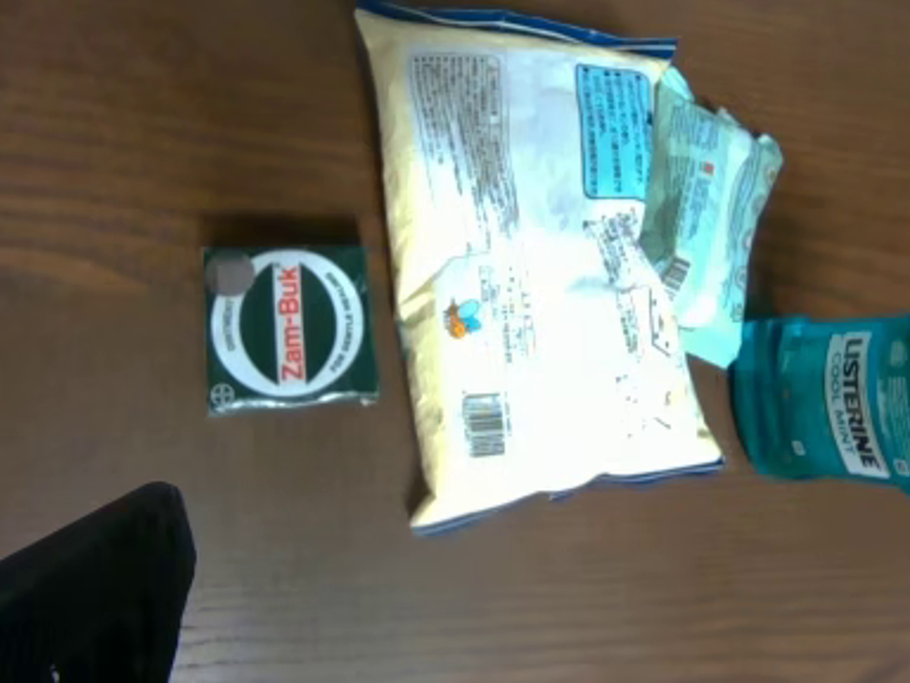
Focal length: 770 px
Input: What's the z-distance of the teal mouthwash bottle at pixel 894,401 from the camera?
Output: 0.285m
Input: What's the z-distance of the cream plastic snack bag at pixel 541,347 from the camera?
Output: 0.307m
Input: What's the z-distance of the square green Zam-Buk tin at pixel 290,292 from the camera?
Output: 0.293m
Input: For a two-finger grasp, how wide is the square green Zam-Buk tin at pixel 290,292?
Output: 0.059m
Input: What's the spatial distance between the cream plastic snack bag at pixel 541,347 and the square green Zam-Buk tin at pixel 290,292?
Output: 0.099m
